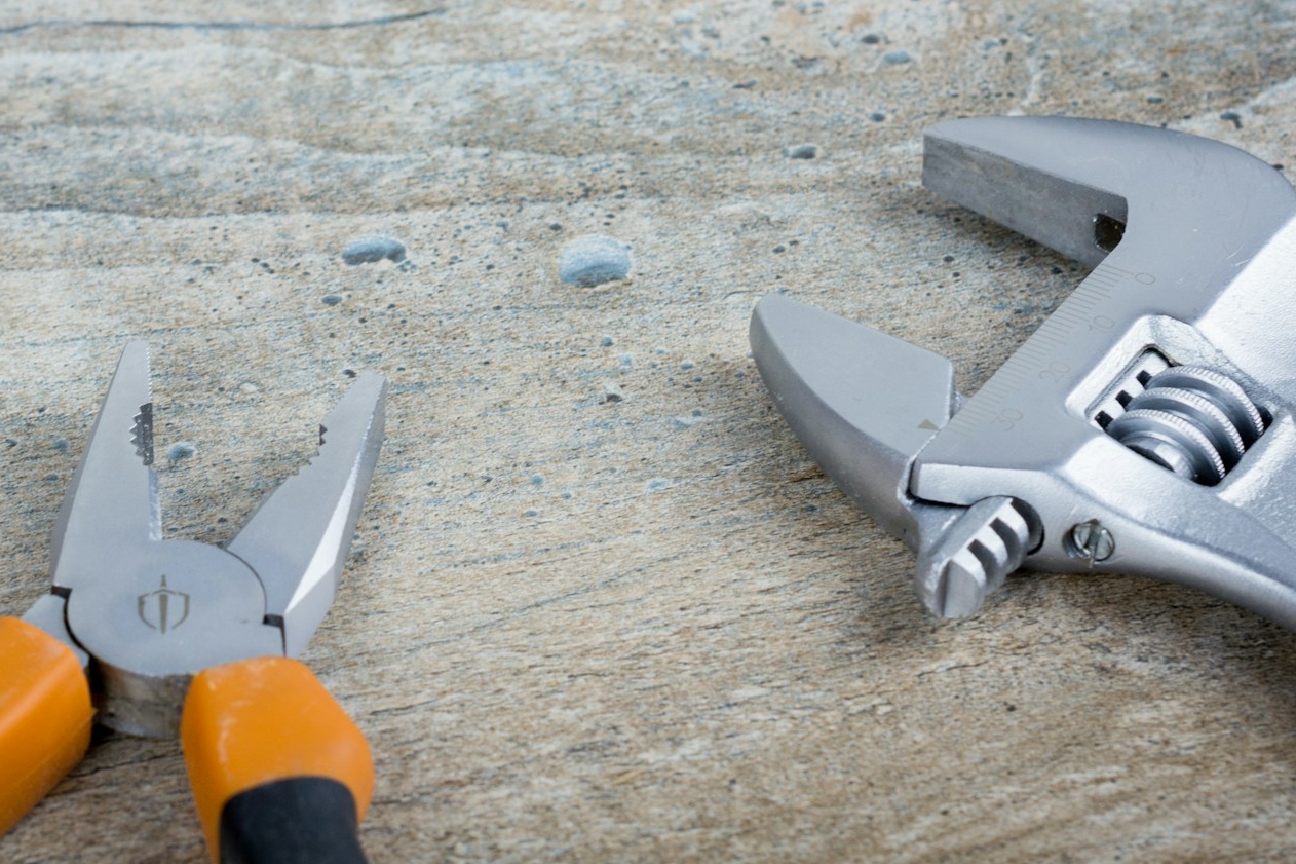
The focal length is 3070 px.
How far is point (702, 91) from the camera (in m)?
0.40
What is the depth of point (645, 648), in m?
0.34
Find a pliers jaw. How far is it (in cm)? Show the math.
Location: (194, 580)
Edges: (71, 645), (382, 423)
Apparent span = sqrt((382 - 71)^2 + (645 - 423)^2) = 382 px
Physical span: about 4.1 cm
Distance = focal length * physical span / apparent span = 3070 * 4.1 / 382 = 33.0 cm
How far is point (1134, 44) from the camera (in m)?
0.41
